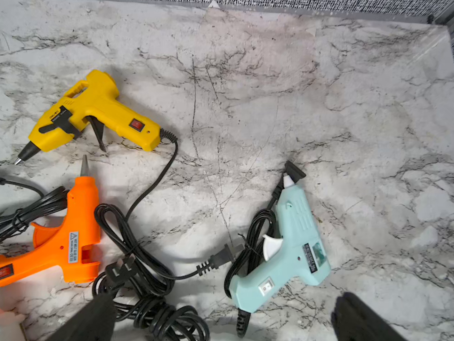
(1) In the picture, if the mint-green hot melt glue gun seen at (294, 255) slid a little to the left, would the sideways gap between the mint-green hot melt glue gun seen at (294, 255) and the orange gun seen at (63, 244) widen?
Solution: no
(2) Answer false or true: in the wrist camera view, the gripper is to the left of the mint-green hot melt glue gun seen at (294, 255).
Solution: true
